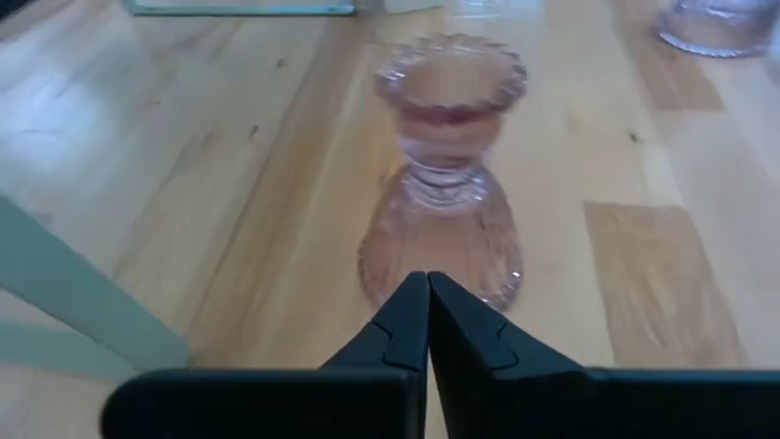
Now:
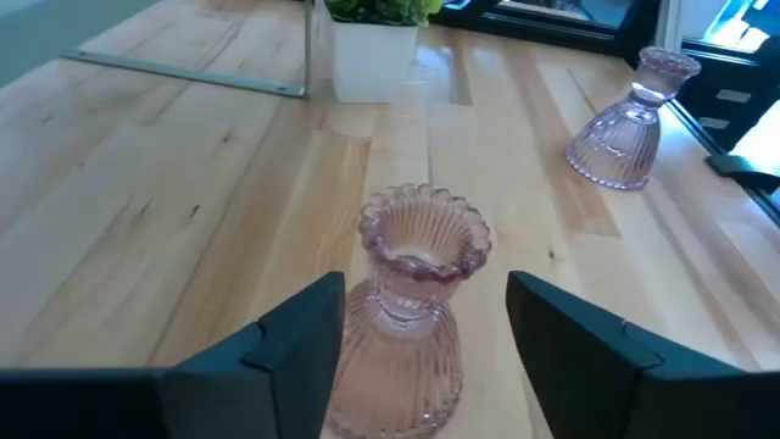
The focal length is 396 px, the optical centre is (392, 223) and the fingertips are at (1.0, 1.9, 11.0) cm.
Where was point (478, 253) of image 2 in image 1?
[514, 83]
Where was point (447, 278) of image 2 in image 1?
[486, 112]
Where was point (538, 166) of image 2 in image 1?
[619, 48]
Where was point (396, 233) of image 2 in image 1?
[427, 88]
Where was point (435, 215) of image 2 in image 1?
[469, 63]
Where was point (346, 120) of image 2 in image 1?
[397, 29]
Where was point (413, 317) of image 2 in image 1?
[456, 181]
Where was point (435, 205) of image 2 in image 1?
[469, 54]
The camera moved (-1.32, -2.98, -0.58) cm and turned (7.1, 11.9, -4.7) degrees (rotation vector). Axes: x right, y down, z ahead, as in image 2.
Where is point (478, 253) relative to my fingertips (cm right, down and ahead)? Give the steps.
In image 1: (514, 83)
Lens distortion: small
Without the rotation = (514, 83) rotated by (-7.1, -11.9, 4.7) degrees = (434, 147)
Parallax in y = 147 - 253 = -106 px
Pixels from centre = 147 - 223 = -76 px
Depth = (focal length * move down - pixels from centre * move ahead) / parallax = (396 * (-2.98) - (-76) * (-0.58)) / (-106) = (-1180.08 - 44.08) / (-106) = -1224.16 / (-106) = 11.5 cm
Right of the camera = (x - centre x) * depth / focal length = (478 - 392) * 11.5 / 396 = 2.5 cm
Down from the camera = (y - centre y) * depth / focal length = (253 - 223) * 11.5 / 396 = 0.9 cm
From the fingertips = (right, down, depth) - fingertips = (2.5, 0.9, 11.5) - (1.0, 1.9, 11.0) = (1.5, -1.0, 0.5) cm
Is that point where the fingertips would close? maybe
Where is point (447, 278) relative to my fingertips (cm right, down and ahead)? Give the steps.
In image 1: (486, 112)
Lens distortion: small
Without the rotation = (486, 112) rotated by (-7.1, -11.9, 4.7) degrees = (407, 170)
Parallax in y = 170 - 278 = -108 px
Pixels from centre = 170 - 223 = -53 px
Depth = (focal length * move down - pixels from centre * move ahead) / parallax = (396 * (-2.98) - (-53) * (-0.58)) / (-108) = (-1180.08 - 30.74) / (-108) = -1210.82 / (-108) = 11.2 cm
Right of the camera = (x - centre x) * depth / focal length = (447 - 392) * 11.2 / 396 = 1.6 cm
Down from the camera = (y - centre y) * depth / focal length = (278 - 223) * 11.2 / 396 = 1.6 cm
From the fingertips = (right, down, depth) - fingertips = (1.6, 1.6, 11.2) - (1.0, 1.9, 11.0) = (0.6, -0.3, 0.2) cm
Is that point where the fingertips would close? yes
